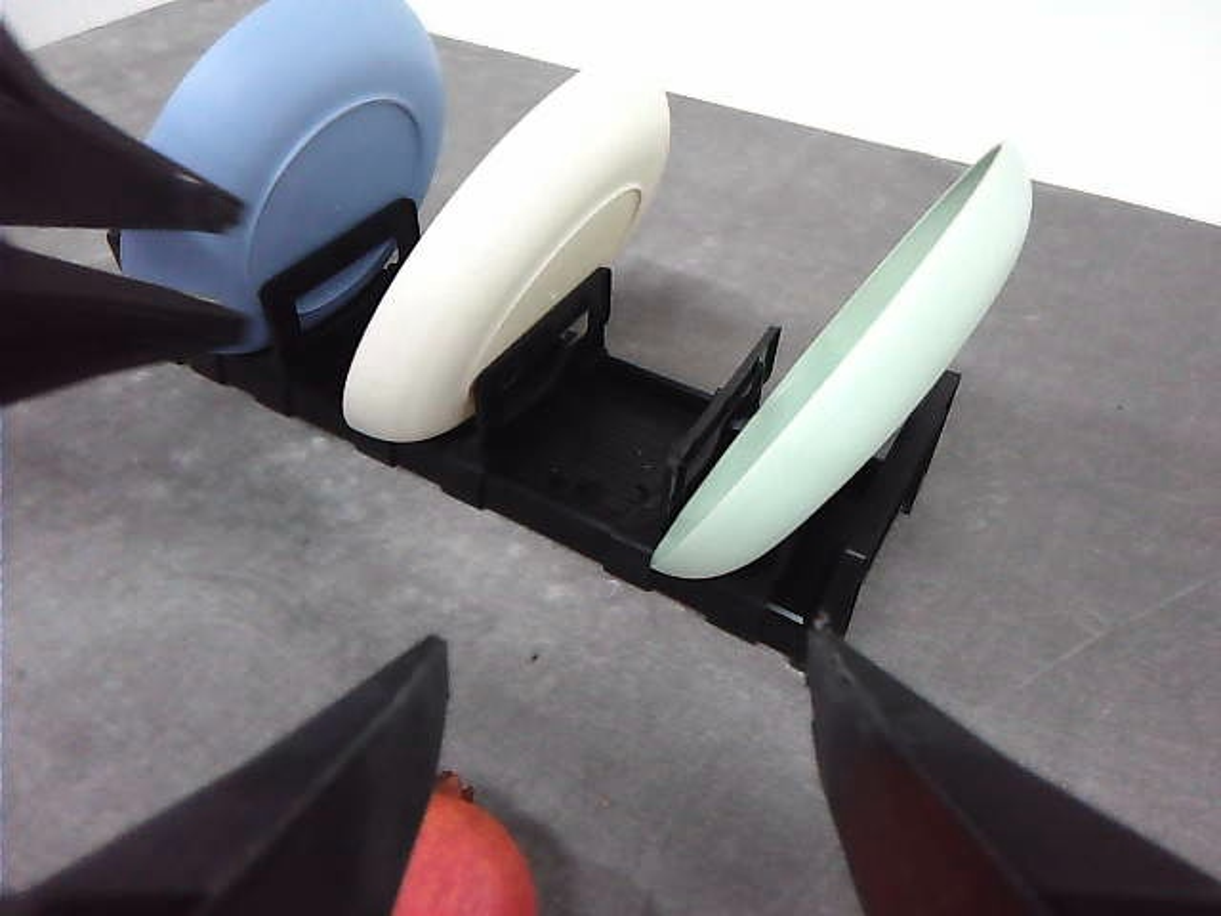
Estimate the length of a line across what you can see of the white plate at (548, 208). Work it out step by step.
True size ≈ 17.8 cm
Opposite edges: (351, 426), (658, 88)
Size in the image = √((658 - 351)² + (426 - 88)²) = 457 px
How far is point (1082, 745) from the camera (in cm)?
33.0
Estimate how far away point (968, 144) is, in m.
0.66
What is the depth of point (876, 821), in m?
0.10
